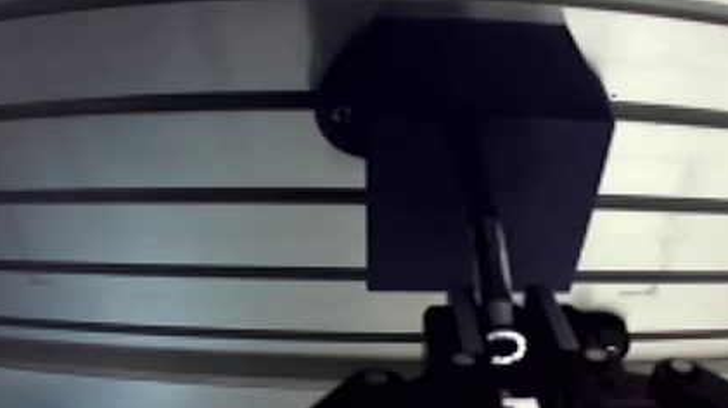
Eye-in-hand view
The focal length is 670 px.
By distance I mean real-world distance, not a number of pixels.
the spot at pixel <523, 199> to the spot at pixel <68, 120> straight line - 19.8 cm.
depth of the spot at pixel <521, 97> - 19.5 cm.
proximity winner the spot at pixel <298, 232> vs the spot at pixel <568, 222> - The spot at pixel <568, 222>.
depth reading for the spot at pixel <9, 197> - 30.7 cm.
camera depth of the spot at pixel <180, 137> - 28.0 cm.
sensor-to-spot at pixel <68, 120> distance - 27.4 cm.
